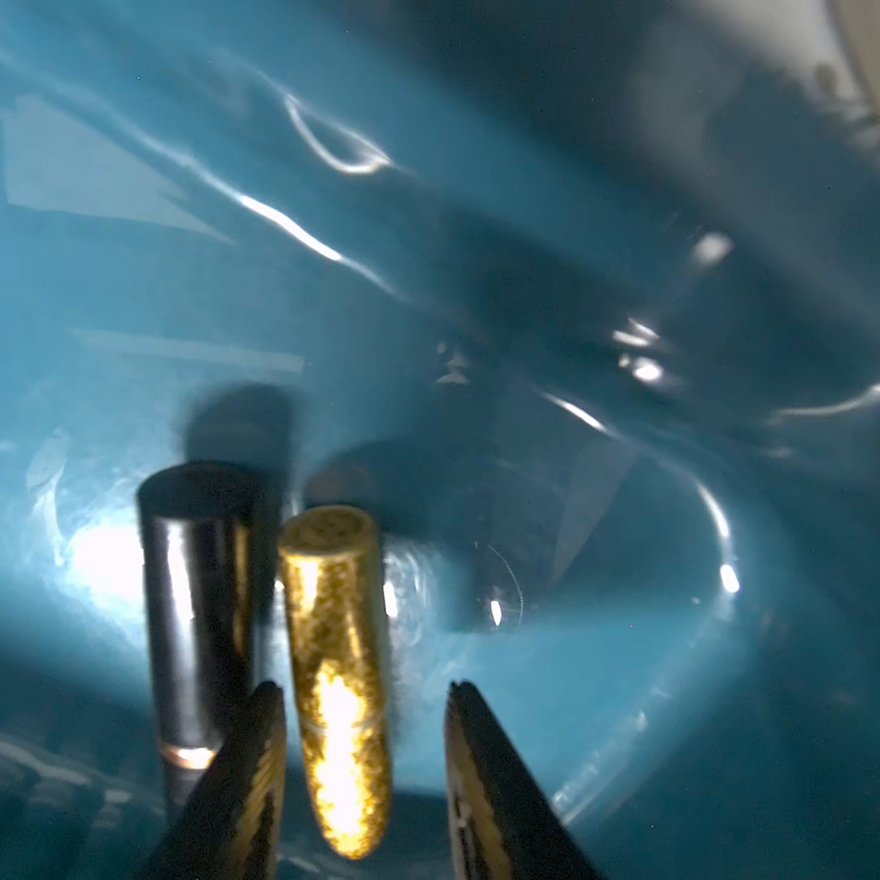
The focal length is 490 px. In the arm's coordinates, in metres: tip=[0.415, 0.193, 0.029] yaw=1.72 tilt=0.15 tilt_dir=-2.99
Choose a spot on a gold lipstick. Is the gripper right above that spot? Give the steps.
Gold lipstick: pixel (328, 545)
Where the gripper would land: (377, 713)
Gap right in the picture ≈ -0.008 m
Gap up in the picture ≈ 0.037 m
Picture right, in the arm's axes = (cos(yaw), sin(yaw)) = (cos(1.72), sin(1.72)) = (-0.149, 0.989)
Picture up, in the arm's axes = (-sin(yaw), cos(yaw)) = (-0.989, -0.149)
Move = gap right · picture right + gap up · picture up = -0.008 · (-0.149, 0.989) + 0.037 · (-0.989, -0.149) = (-0.035, -0.013) m
New position = tip + move = (0.415, 0.193) + (-0.035, -0.013) = (0.380, 0.180) m
Length of the move = √((-0.035)² + (-0.013)²) = 0.037 m
Lined up (within 0.02 m)? 0.037 ≥ 0.02, so no
